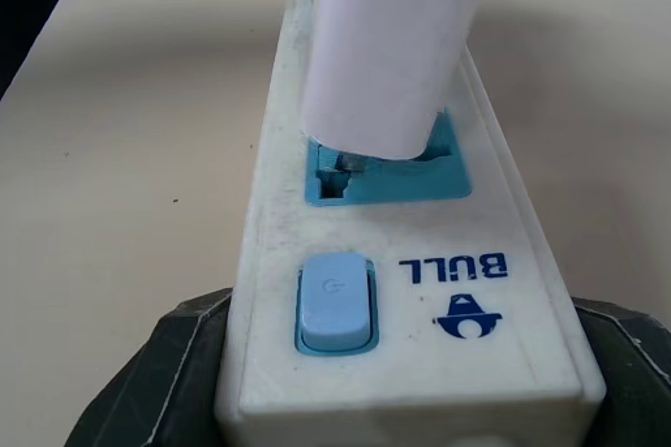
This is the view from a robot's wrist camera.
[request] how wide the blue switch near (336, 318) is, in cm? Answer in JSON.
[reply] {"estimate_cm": 1.1}
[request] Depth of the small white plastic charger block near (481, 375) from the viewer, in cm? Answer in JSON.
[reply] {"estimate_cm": 7.0}
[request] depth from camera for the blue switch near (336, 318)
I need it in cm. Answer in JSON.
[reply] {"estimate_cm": 7.4}
